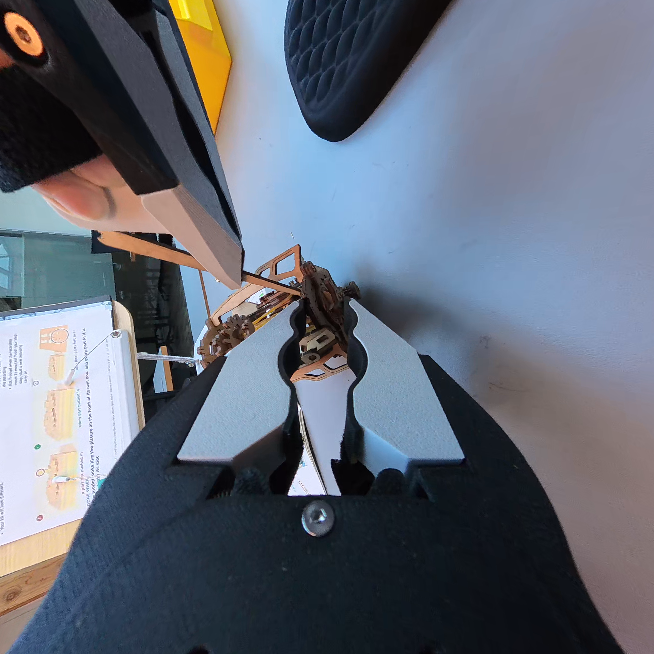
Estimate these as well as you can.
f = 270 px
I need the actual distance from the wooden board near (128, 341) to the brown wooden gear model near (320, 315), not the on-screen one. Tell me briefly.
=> I'd say 16.6 in.
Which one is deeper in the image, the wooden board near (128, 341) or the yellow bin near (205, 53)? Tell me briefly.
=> Looks like the wooden board.
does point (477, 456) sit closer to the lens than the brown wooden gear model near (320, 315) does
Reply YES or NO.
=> YES
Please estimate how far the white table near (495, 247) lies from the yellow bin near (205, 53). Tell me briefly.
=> 15.3 in or so.
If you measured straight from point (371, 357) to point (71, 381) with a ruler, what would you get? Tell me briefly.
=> They're about 19.3 in apart.
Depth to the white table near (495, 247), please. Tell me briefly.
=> Roughly 4.8 in from the viewpoint.
